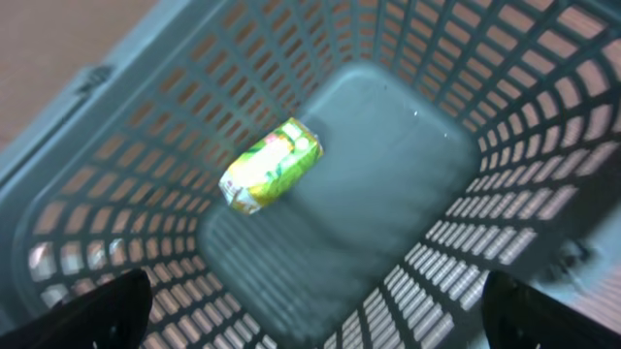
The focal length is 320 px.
> If the gripper was sweeping leftward in the camera view to line up with the green-yellow packet seen at (268,169) and stopped now, which describes its error, stopped short or overshot?
stopped short
> Suppose a grasp at the current spot misses the green-yellow packet seen at (268,169). Seen from the camera, which side of the green-yellow packet seen at (268,169) did the empty grasp land on, right or left?
right
